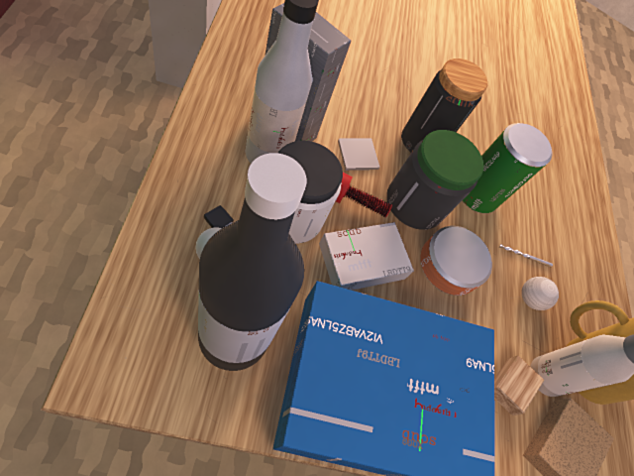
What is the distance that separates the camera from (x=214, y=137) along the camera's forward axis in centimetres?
60.1

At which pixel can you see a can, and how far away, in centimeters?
(456, 260), 55.9 centimeters

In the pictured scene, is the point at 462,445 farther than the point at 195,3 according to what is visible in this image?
No

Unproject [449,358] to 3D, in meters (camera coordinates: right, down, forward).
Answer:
(0.136, 0.124, 0.469)

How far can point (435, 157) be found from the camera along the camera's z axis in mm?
525

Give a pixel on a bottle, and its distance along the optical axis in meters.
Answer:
(252, 268), 0.284 meters

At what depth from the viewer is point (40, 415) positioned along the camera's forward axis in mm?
1105

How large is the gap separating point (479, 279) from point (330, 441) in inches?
10.70

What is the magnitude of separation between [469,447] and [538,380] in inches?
5.80

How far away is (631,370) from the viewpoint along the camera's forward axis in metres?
0.445

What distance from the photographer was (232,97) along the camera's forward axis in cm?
63.9

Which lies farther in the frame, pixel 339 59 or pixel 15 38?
pixel 15 38

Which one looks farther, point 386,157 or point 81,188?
point 81,188

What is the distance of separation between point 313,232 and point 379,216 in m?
0.111

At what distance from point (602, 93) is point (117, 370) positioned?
254.8 cm

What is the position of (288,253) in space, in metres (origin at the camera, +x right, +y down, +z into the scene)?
(-0.018, 0.010, 0.295)

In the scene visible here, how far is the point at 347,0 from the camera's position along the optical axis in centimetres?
79.7

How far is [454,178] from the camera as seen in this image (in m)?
0.517

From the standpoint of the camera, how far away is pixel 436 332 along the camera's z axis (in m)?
0.479
